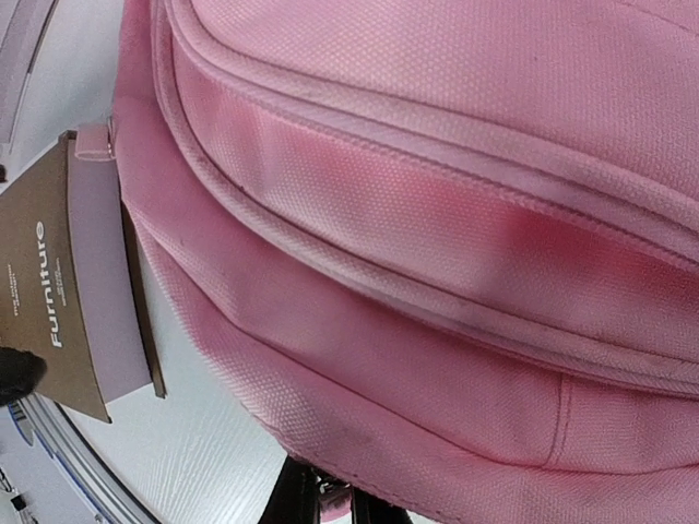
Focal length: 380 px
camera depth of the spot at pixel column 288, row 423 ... 7.0 centimetres
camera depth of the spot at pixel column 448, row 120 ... 6.0 centimetres
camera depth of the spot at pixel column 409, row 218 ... 7.2 centimetres
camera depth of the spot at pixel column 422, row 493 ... 6.1 centimetres
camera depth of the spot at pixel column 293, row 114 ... 7.2 centimetres
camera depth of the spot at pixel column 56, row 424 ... 27.1 centimetres
